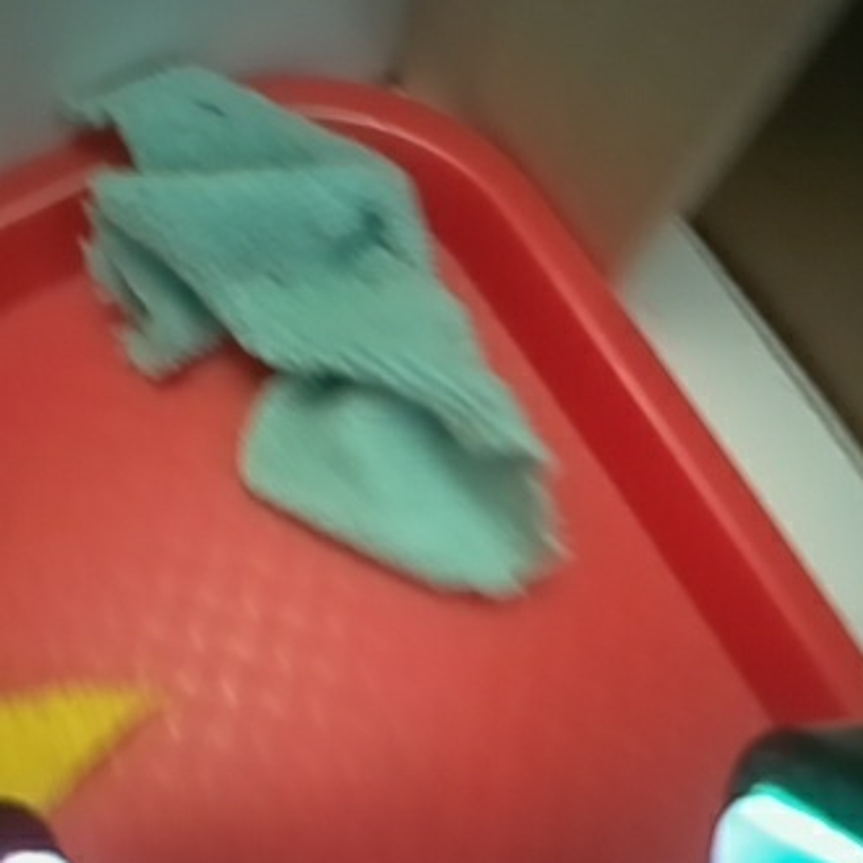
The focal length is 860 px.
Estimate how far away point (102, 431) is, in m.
0.162
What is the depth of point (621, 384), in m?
0.168
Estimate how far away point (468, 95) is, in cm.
17.5
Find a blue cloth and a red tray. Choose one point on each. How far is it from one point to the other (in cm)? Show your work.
Blue cloth: pixel (264, 230), depth ≈ 14.6 cm
Red tray: pixel (392, 856), depth ≈ 15.5 cm
Difference across the image ≈ 11.2 cm
Depth difference = 15.5 − 14.6 = 0.9 cm
Distance = √(difference across the image² + depth difference²) = √(11.2² + 0.9²) = 11.2 cm
